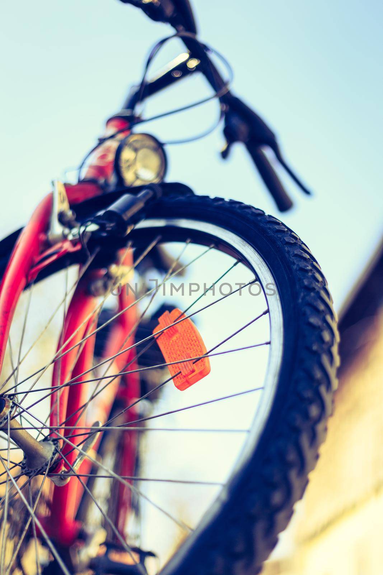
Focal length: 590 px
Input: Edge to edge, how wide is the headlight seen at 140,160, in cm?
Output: 7.0
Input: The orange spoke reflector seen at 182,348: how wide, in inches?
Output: 1.5
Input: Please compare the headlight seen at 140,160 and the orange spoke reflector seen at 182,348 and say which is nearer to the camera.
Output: orange spoke reflector
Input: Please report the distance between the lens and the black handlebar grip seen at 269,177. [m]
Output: 0.801
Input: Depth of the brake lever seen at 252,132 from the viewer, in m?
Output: 0.786
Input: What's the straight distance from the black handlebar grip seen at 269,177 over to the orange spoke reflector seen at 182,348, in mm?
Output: 348
